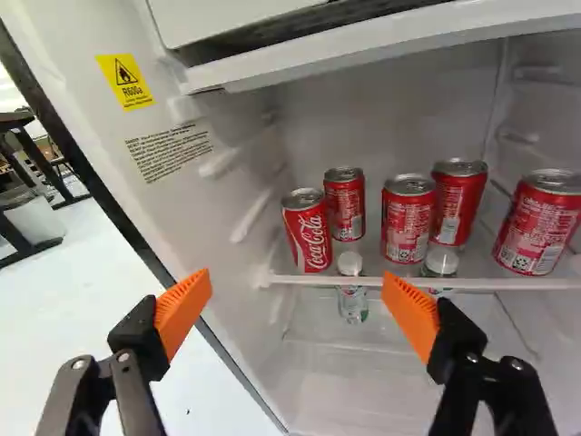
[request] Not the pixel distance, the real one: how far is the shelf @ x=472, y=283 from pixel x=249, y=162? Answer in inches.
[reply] 12.3 in
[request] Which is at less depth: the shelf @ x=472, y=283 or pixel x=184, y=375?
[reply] the shelf @ x=472, y=283
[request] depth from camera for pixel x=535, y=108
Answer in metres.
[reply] 0.289 m
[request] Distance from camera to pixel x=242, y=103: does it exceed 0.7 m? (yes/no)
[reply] no
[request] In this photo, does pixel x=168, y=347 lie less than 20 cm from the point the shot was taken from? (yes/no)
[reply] yes
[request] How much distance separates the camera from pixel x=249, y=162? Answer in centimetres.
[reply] 30.0 cm
